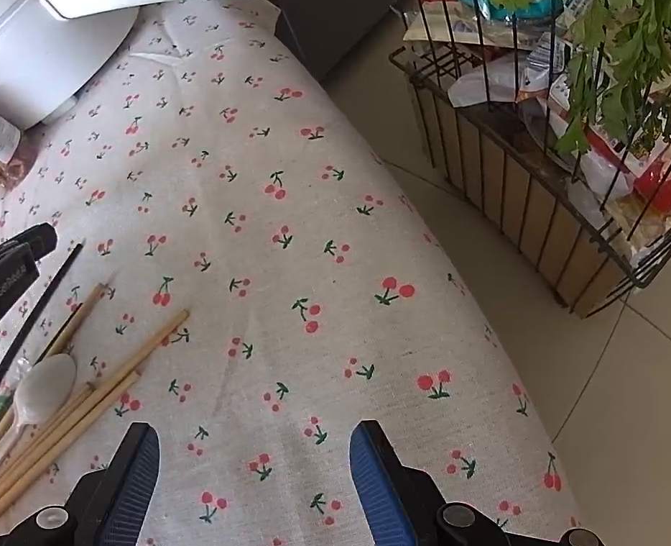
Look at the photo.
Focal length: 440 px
**Question:** is there a white spoon here
Format: JSON
**Answer:** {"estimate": true}

**Question:** Would you say the tablecloth at pixel (326, 317) or point (4, 360) is farther from the camera? Format: JSON
**Answer:** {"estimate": "point (4, 360)"}

